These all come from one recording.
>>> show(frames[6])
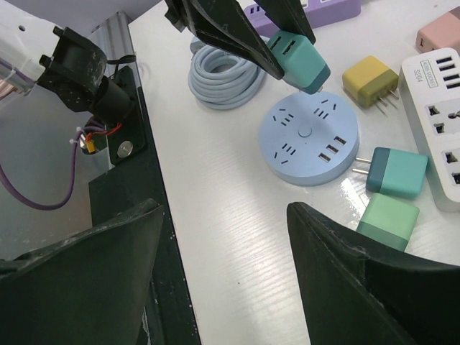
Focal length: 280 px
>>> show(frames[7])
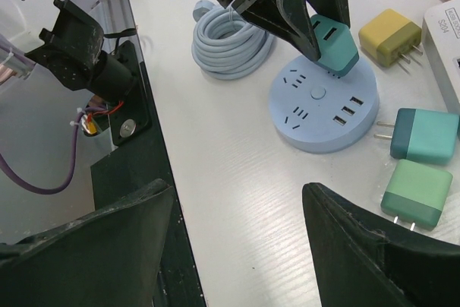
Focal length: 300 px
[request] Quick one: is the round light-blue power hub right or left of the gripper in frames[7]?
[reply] right
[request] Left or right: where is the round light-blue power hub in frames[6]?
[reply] right
